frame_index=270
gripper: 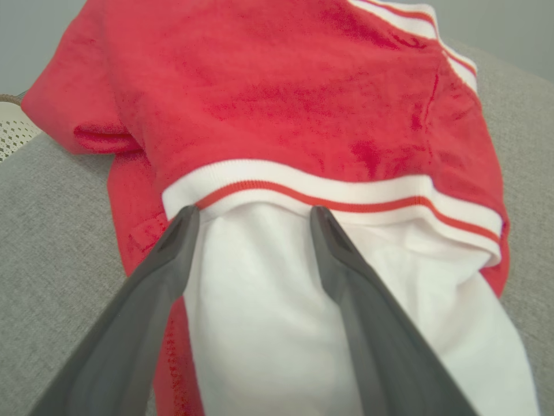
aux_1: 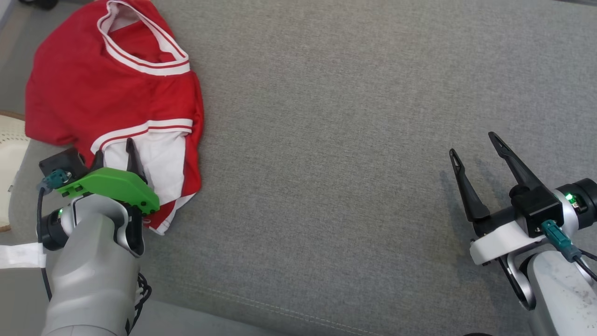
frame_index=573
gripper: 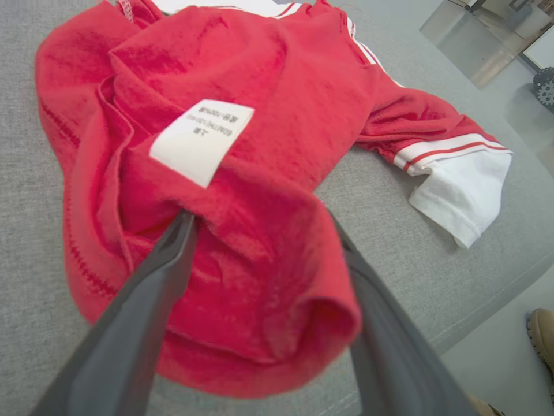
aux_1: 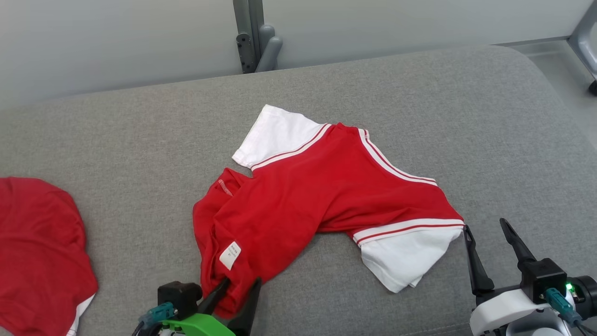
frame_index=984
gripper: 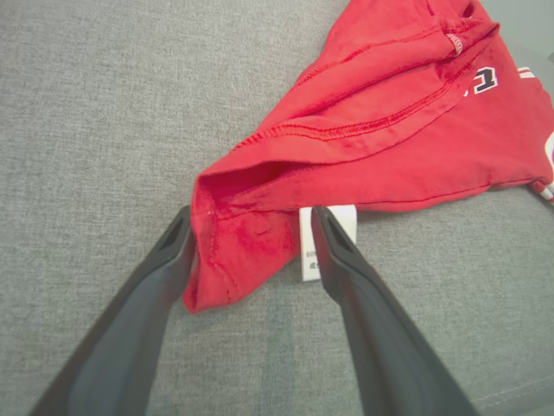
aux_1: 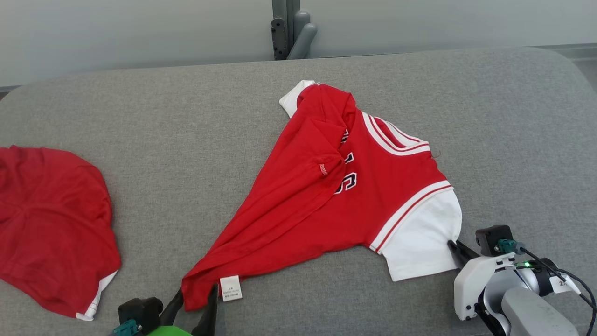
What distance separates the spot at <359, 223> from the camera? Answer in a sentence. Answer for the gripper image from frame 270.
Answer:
From the look of it, the spot at <359, 223> is 10.2 cm from the camera.
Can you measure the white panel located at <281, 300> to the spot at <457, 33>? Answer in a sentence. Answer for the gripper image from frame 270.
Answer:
The spot at <457, 33> lies at a distance from the white panel located at <281, 300> of about 67.0 cm.
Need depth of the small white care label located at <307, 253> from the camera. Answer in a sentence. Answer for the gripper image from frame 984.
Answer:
The distance from the camera to the small white care label located at <307, 253> comes out to 12.2 cm.
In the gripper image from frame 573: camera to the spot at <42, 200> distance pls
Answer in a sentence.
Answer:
Along the camera's viewing axis, the spot at <42, 200> is 11.4 cm out.
